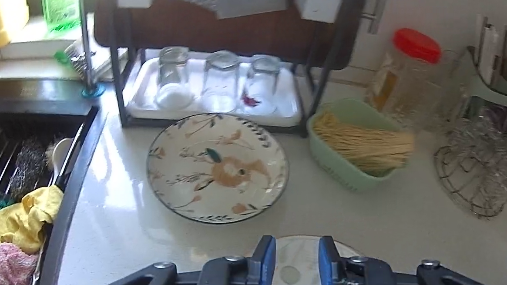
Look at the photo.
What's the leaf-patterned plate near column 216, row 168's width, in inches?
7.2 in
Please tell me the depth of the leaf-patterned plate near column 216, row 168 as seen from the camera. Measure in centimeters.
43.6 cm
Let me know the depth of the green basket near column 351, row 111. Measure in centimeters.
51.4 cm
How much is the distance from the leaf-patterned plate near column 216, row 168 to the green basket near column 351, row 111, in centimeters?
22.7 cm
